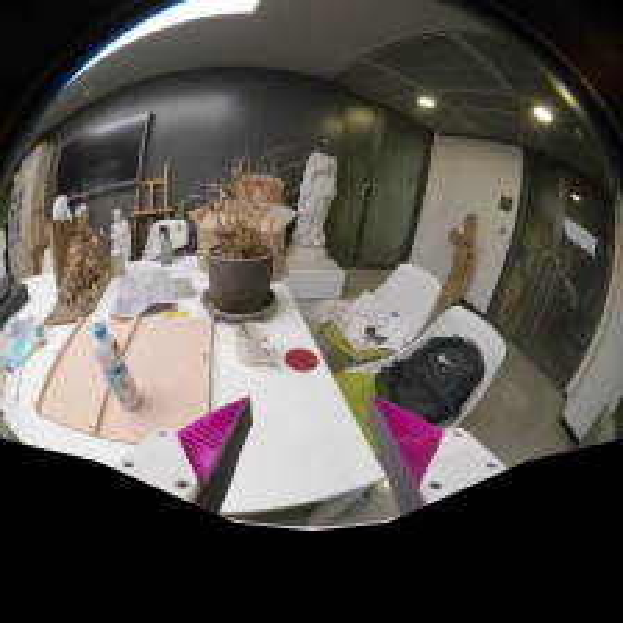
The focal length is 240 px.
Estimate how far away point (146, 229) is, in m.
2.210
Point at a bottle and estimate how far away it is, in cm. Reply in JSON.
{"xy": [120, 393], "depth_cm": 35.4}
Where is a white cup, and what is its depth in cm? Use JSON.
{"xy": [251, 332], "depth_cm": 64.4}
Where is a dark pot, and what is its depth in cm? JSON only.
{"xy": [237, 287], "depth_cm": 71.3}
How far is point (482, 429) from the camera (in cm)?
134.2
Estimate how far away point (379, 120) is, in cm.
260.1
